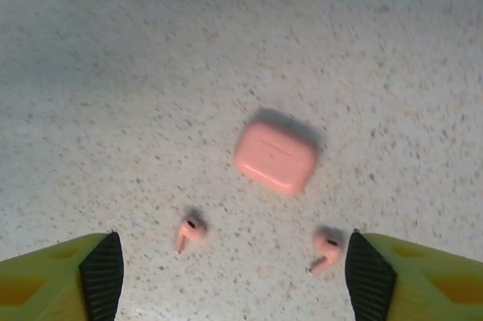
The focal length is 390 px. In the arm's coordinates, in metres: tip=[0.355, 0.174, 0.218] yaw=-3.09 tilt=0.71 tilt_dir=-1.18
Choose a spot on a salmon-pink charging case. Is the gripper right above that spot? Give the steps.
Salmon-pink charging case: at (272, 157)
Going straight down, the gripper lands at: (309, 207)
Error right in the image ~ -0.022 m
Error up in the image ~ 0.037 m
Image right, in the arm's axes = (cos(yaw), sin(yaw)) = (cos(-3.09), sin(-3.09)) = (-0.999, -0.052)
Image up, in the arm's axes = (-sin(yaw), cos(yaw)) = (0.052, -0.999)
Move = error right * image right + error up * image up = -0.022 * (-0.999, -0.052) + 0.037 * (0.052, -0.999) = (0.024, -0.036) m
Goal = tip + move = (0.355, 0.174) + (0.024, -0.036) = (0.379, 0.138) m
Distance to move = sqrt(0.024**2 + (-0.036)**2) = 0.043 m
Lined up (within 0.02 m)? 0.043 >= 0.02, so no
